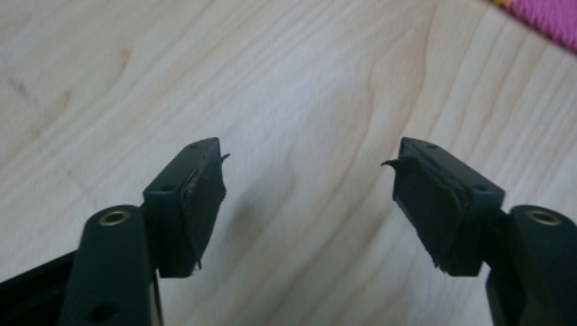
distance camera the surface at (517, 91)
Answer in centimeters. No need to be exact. 13
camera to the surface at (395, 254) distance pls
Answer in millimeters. 111
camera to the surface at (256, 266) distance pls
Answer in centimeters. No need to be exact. 11
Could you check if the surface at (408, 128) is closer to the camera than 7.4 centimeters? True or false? False.
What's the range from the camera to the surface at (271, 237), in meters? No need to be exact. 0.12
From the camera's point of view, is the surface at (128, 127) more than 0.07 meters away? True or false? True.
